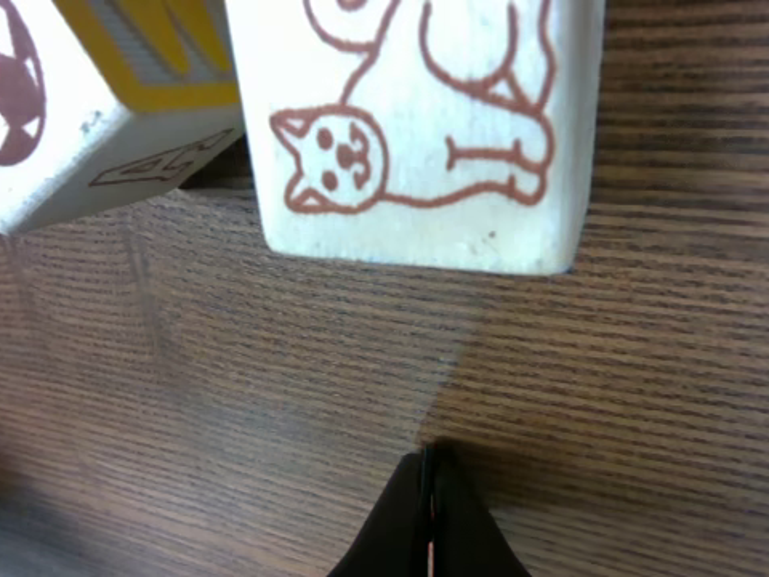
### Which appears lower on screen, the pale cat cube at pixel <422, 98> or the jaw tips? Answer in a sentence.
The jaw tips are lower in the image.

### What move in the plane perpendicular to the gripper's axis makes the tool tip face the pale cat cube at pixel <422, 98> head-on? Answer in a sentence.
The planar move that aligns the end effector with the pale cat cube at pixel <422, 98> is 0 millimeters to the left and 67 millimeters up.

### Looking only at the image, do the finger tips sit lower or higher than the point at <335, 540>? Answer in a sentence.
The finger tips are higher in the image.

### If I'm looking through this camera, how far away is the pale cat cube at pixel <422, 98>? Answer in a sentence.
Measured from the camera, the pale cat cube at pixel <422, 98> is 42 millimeters away.

